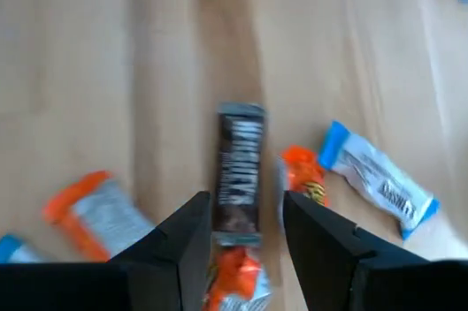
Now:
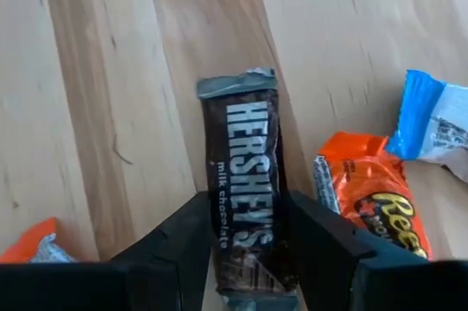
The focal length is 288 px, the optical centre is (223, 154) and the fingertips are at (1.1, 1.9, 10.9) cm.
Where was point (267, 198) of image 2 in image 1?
[252, 177]
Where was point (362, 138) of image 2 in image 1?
[305, 152]
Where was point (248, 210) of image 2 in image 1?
[240, 183]
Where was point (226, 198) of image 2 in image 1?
[227, 174]
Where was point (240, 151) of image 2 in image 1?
[240, 148]
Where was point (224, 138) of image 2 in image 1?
[230, 138]
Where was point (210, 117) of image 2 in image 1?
[223, 125]
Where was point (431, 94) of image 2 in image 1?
[342, 136]
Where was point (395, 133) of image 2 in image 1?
[322, 153]
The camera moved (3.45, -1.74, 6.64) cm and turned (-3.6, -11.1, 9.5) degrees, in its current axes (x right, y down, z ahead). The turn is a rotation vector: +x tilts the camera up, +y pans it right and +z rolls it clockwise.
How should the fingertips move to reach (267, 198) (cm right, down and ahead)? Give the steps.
Match in image 1: (252, 177)
Lens distortion: small
Corrected for the turn = (252, 177) rotated by (3.6, 11.1, -9.5) degrees = (312, 149)
Disparity in y = 149 - 198 = -49 px
Pixels from centre = 149 - 154 = -5 px
Depth = (focal length * move down - pixels from centre * move ahead) / disparity = (288 * (-1.74) - (-5) * 6.64) / (-49) = (-501.12 - (-33.2)) / (-49) = -467.92 / (-49) = 9.5 cm
Right of the camera = (x - centre x) * depth / focal length = (267 - 223) * 9.5 / 288 = 1.5 cm
Down from the camera = (y - centre y) * depth / focal length = (198 - 154) * 9.5 / 288 = 1.5 cm
From the fingertips = (right, down, depth) - fingertips = (1.5, 1.5, 9.5) - (1.1, 1.9, 10.9) = (0.4, -0.4, -1.4) cm
Between the fingers? yes
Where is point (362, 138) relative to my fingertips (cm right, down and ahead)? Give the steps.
Match in image 1: (305, 152)
Lens distortion: small
Corrected for the turn = (305, 152) rotated by (3.6, 11.1, -9.5) degrees = (367, 113)
Disparity in y = 113 - 138 = -25 px
Pixels from centre = 113 - 154 = -41 px
Depth = (focal length * move down - pixels from centre * move ahead) / disparity = (288 * (-1.74) - (-41) * 6.64) / (-25) = (-501.12 - (-272.24)) / (-25) = -228.88 / (-25) = 9.2 cm
Right of the camera = (x - centre x) * depth / focal length = (362 - 223) * 9.2 / 288 = 4.4 cm
Down from the camera = (y - centre y) * depth / focal length = (138 - 154) * 9.2 / 288 = -0.5 cm
From the fingertips = (right, down, depth) - fingertips = (4.4, -0.5, 9.2) - (1.1, 1.9, 10.9) = (3.3, -2.4, -1.7) cm
Between the fingers? no
